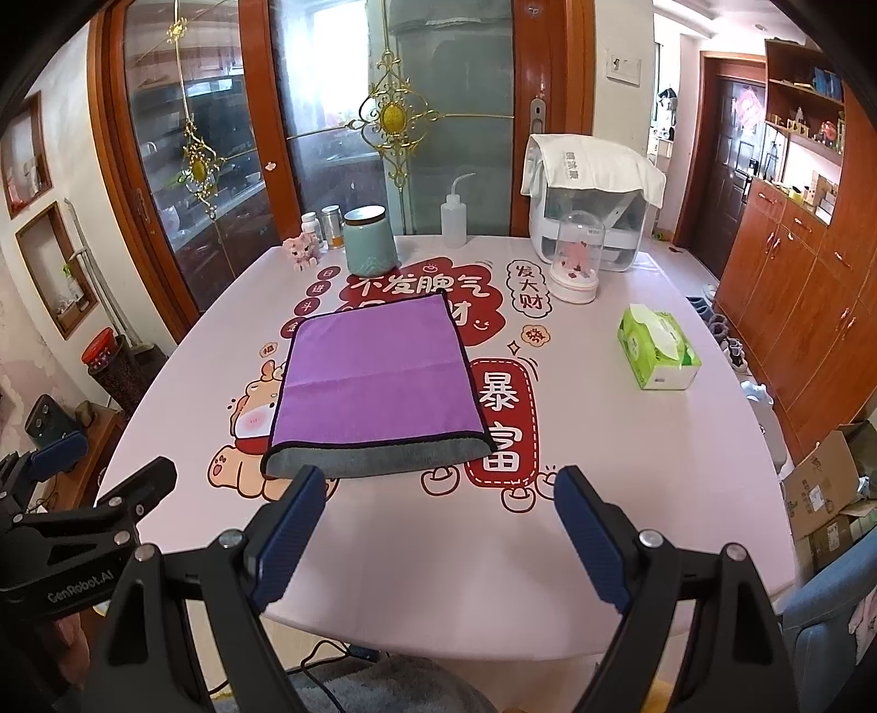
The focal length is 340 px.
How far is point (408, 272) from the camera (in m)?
0.702
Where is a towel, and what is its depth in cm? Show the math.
Location: (379, 378)
Opposite edges: (273, 412), (472, 373)
Size in the image = sqrt((472 - 273)**2 + (412 - 373)**2) = 203 px
True size ~ 29.8 cm
Distance from the camera = focal length * true size / size in the image = 340 * 29.8 / 203 = 49.9 cm
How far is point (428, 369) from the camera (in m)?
0.495
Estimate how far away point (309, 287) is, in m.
0.692
